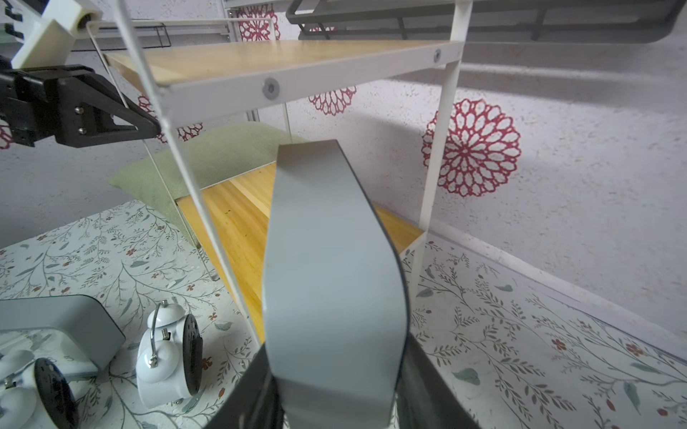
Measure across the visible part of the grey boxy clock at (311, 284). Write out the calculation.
True size ≈ 4.1 cm
Edges: (262, 284), (404, 284)
Apparent size = 404 - 262 = 142 px
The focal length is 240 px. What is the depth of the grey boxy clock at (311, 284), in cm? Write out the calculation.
Depth = focal length * true size / apparent size = 240 * 4.1 / 142 = 6.9 cm
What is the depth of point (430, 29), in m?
0.308
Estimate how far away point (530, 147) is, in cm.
37.5
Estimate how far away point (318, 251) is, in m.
0.078
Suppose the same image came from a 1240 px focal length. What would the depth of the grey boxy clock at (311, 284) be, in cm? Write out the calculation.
Depth = focal length * true size / apparent size = 1240 * 4.1 / 142 = 35.8 cm
